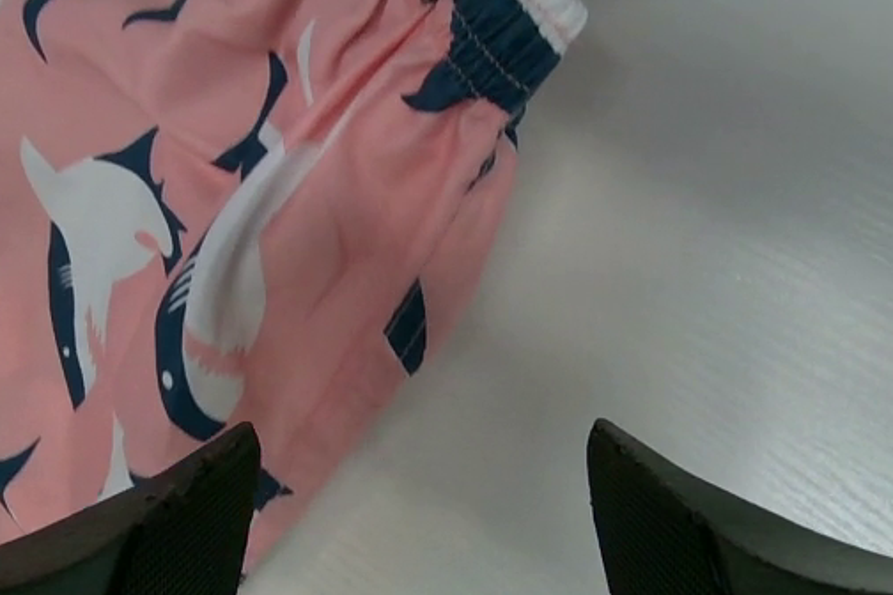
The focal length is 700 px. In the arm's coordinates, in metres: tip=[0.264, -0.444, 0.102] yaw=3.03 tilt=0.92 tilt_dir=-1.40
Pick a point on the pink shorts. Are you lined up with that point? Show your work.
Pink shorts: at (188, 195)
Going straight down, the gripper lands at: (519, 400)
Error right in the picture ~ -0.112 m
Error up in the picture ~ 0.073 m
Picture right, in the arm's axes = (cos(yaw), sin(yaw)) = (cos(3.03), sin(3.03)) = (-0.994, 0.111)
Picture up, in the arm's axes = (-sin(yaw), cos(yaw)) = (-0.111, -0.994)
Move = error right * picture right + error up * picture up = -0.112 * (-0.994, 0.111) + 0.073 * (-0.111, -0.994) = (0.103, -0.085) m
Target = tip + move = (0.264, -0.444) + (0.103, -0.085) = (0.367, -0.529) m
Distance to move = sqrt(0.103**2 + (-0.085)**2) = 0.134 m
Lined up (within 0.02 m)? 0.134 >= 0.02, so no
